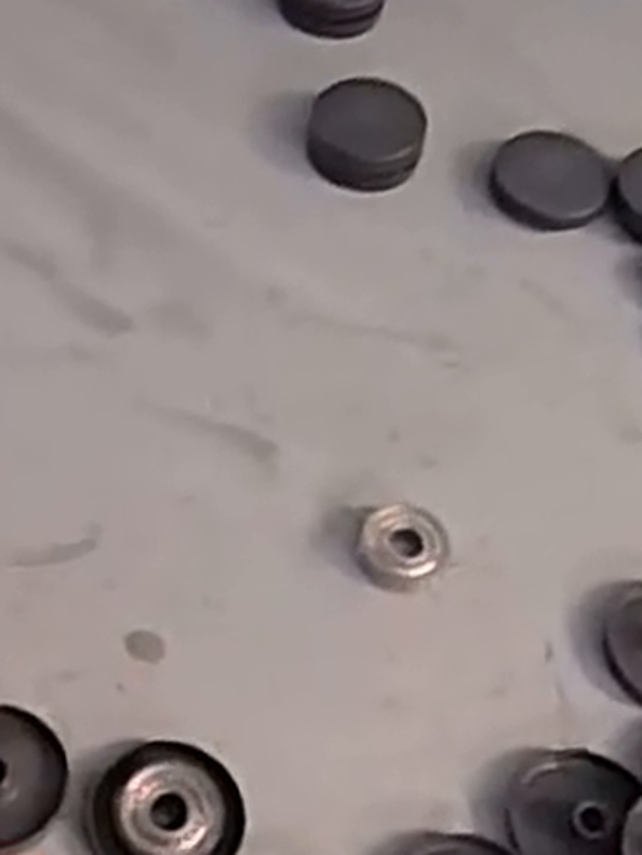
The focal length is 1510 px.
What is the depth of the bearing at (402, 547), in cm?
36.5
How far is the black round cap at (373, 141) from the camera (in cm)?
43.7
